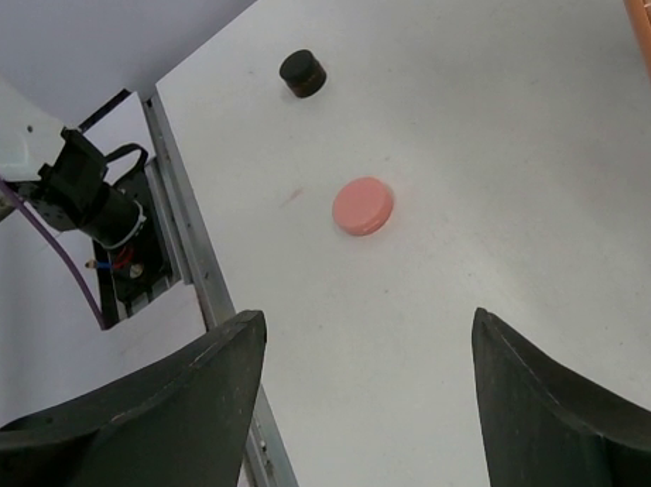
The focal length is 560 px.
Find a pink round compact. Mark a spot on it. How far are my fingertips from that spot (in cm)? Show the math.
Where the fingertips would meet: at (368, 324), depth ≈ 14.9 cm
Pink round compact: at (365, 203), depth ≈ 50.1 cm
Forward = object depth - fingertip depth = 50.1 - 14.9 = 35.2 cm
Right of the fingertips ≈ -1.8 cm
Down from the fingertips ≈ -6.9 cm
Distance = √(forward² + right² + down²) = √(35.2² + (-1.8)² + (-6.9)²) = 35.9 cm
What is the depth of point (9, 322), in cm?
69.9
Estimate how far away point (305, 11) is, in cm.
74.1
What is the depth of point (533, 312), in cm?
39.8
